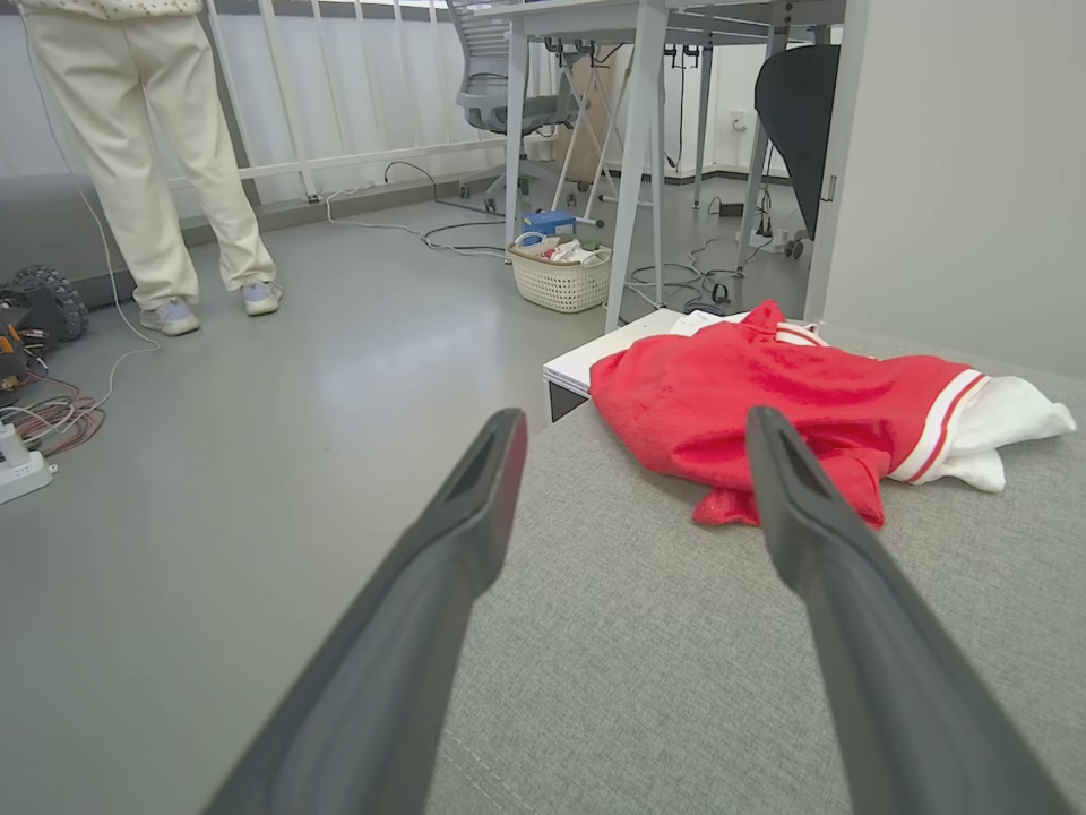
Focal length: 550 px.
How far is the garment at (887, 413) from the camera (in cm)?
34.0
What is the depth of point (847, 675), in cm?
6.3
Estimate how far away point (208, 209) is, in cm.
140.1
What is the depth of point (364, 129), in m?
2.636
